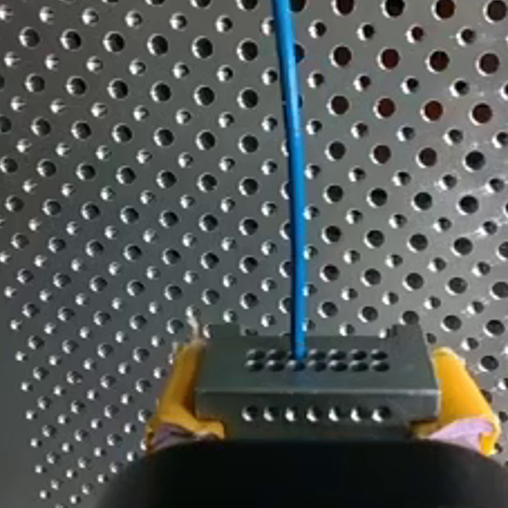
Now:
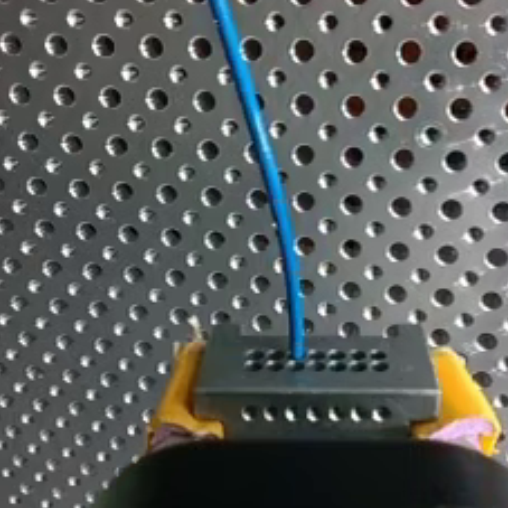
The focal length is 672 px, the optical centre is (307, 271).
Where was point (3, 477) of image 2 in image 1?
[35, 473]
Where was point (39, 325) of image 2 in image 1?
[82, 334]
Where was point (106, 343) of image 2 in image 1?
[142, 353]
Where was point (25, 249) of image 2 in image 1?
[75, 266]
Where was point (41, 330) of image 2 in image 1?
[83, 338]
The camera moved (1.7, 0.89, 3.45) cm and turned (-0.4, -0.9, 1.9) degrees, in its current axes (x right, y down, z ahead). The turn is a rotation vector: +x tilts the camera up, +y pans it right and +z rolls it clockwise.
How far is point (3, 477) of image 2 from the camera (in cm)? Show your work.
Match in image 1: (35, 473)
Lens distortion: small
Without the rotation = (35, 473) rotated by (0.4, 0.9, -1.9) degrees = (54, 475)
Parallax in x = 54 - 3 = 51 px
Pixels from centre = 54 - 307 = -253 px
Depth = (focal length * move right - pixels from centre * move ahead) / parallax = (672 * 1.7 - (-253) * 3.45) / 51 = (1142.4 - (-872.85)) / 51 = 2015.25 / 51 = 39.5 cm
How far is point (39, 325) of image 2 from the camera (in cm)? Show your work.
Match in image 1: (82, 334)
Lens distortion: small
Without the rotation = (82, 334) rotated by (0.4, 0.9, -1.9) degrees = (96, 336)
Parallax in x = 96 - 39 = 57 px
Pixels from centre = 96 - 307 = -211 px
Depth = (focal length * move right - pixels from centre * move ahead) / parallax = (672 * 1.7 - (-211) * 3.45) / 57 = (1142.4 - (-727.95)) / 57 = 1870.35 / 57 = 32.8 cm
